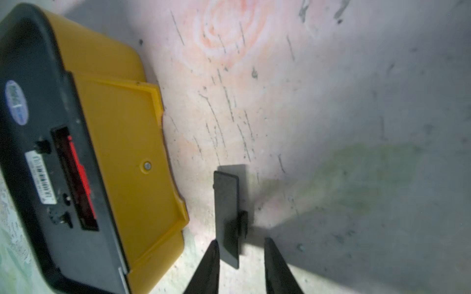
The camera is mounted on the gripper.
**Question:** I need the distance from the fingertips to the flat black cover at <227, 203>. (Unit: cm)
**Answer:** Measured at the fingertips, my distance to the flat black cover at <227, 203> is 2.4 centimetres.

